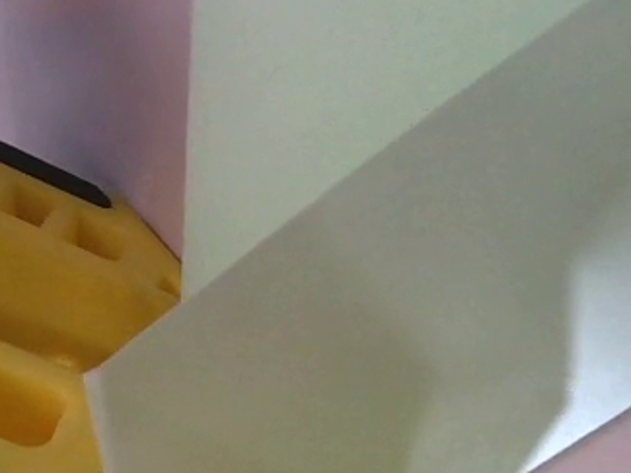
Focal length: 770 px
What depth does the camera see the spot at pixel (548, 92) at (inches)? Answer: around 2.9 inches
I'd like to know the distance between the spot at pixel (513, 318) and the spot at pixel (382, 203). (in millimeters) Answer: around 18 millimeters
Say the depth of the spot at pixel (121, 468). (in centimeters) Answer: around 9.0 centimeters
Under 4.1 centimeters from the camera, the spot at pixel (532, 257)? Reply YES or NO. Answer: NO
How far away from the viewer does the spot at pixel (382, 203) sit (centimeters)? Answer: around 8.0 centimeters
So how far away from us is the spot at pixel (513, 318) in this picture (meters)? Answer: around 0.078 meters
